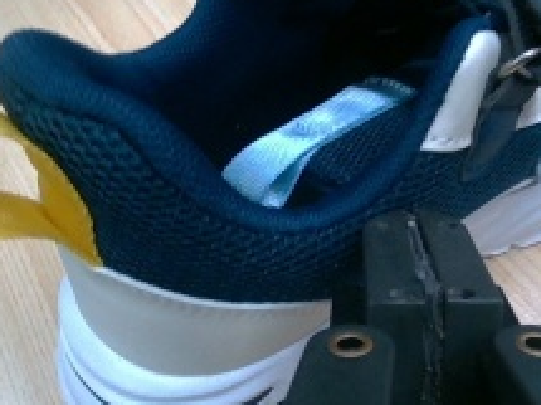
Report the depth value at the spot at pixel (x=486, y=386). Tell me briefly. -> About 70mm from the camera.
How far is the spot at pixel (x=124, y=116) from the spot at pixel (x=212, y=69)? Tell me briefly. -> Close to 65mm.
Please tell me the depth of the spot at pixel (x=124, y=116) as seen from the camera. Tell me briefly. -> Looks like 84mm.
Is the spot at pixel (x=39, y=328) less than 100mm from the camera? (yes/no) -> No
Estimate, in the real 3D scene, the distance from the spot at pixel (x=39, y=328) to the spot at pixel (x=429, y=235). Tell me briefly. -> Estimated: 145mm.
